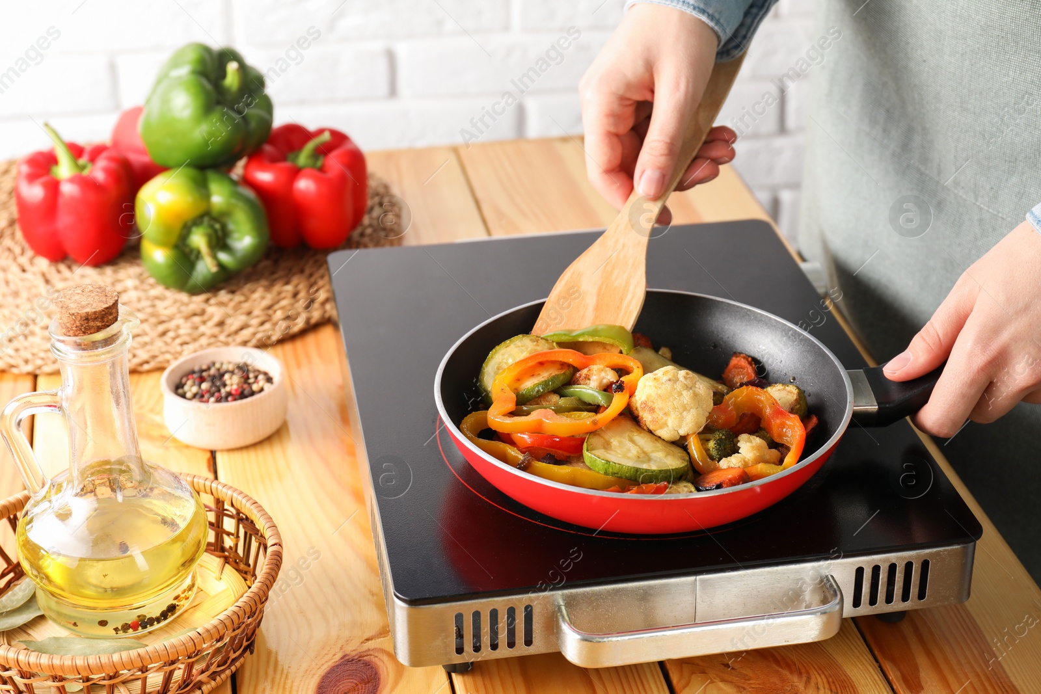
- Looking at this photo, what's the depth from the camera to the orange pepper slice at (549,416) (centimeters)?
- Roughly 78.6 centimeters from the viewpoint.
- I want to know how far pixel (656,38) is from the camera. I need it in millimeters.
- Looks like 918 millimeters.
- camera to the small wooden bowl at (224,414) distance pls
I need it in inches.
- Roughly 35.1 inches from the viewpoint.
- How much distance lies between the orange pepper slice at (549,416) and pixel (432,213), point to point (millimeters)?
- Straight line: 443 millimeters.
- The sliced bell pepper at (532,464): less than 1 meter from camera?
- Yep
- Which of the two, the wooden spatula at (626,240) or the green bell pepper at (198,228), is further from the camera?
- The green bell pepper lies farther out.
